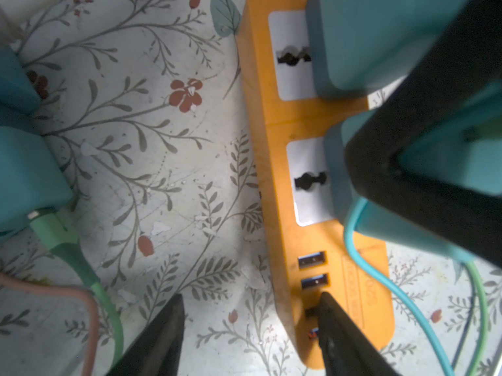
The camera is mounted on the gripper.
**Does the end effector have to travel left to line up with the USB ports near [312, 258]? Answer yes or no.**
no

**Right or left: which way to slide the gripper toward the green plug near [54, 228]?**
left

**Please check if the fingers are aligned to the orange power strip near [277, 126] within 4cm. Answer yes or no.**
no

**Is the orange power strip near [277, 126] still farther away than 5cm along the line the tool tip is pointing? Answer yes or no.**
no

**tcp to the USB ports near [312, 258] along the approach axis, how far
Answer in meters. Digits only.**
0.008

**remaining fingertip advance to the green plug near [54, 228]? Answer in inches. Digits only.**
0.6

